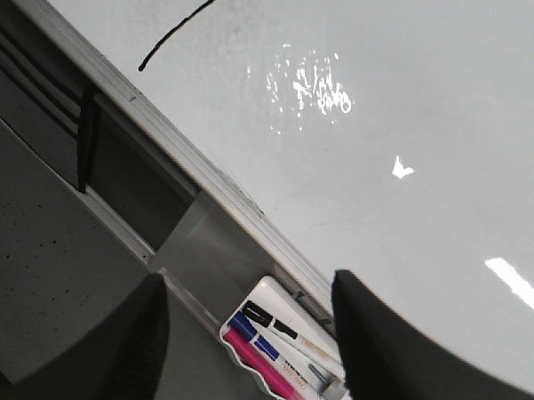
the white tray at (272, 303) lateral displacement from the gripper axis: 0.9 inches right.
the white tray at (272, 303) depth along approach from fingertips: 11.5 inches.
